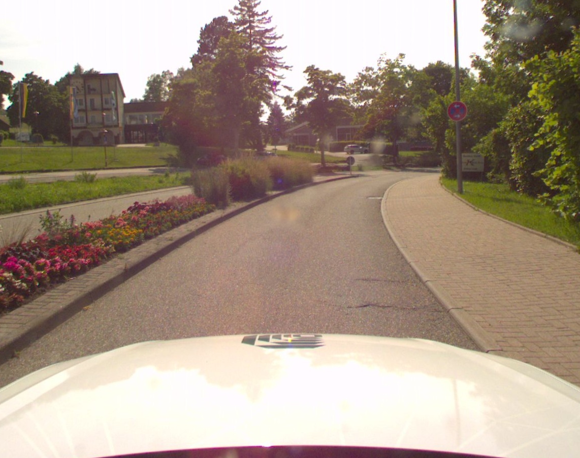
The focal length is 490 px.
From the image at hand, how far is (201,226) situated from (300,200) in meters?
6.69

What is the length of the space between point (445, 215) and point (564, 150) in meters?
3.41

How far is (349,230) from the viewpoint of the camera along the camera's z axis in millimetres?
9724

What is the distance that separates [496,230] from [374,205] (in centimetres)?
586

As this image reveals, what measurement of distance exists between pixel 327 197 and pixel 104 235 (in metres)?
10.4

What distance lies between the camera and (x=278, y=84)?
66191mm

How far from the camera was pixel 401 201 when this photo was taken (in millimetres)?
14657

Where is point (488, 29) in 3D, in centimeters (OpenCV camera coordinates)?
(535, -530, 1276)

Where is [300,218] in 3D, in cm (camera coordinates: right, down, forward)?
(23, -27, 1148)

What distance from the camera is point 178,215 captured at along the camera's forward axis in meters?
10.1

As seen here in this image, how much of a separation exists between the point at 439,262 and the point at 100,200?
13317 mm

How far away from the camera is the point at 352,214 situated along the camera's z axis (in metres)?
12.1

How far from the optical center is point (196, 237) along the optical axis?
29.9 feet

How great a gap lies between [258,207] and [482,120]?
1310 centimetres

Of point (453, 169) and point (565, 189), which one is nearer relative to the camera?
point (565, 189)

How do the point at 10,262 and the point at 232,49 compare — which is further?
the point at 232,49

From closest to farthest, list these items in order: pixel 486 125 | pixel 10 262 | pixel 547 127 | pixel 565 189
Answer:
pixel 10 262 → pixel 547 127 → pixel 565 189 → pixel 486 125

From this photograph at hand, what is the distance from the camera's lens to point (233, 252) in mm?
7775

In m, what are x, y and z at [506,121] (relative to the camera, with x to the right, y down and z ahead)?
(5.83, -2.89, 13.22)

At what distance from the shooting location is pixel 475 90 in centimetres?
2236

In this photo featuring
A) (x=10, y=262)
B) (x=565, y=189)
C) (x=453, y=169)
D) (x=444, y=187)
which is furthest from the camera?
(x=453, y=169)

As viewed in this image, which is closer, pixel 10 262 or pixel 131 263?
pixel 10 262

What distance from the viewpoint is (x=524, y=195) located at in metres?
13.3
